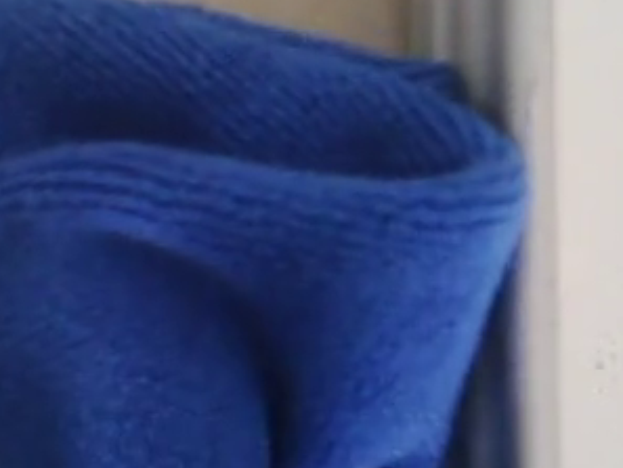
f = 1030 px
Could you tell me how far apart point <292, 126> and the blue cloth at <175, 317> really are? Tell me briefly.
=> roughly 0.024 meters
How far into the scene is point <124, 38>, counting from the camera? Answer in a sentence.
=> I'd estimate 0.100 meters.
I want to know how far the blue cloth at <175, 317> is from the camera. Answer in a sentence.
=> I'd say 0.092 meters.
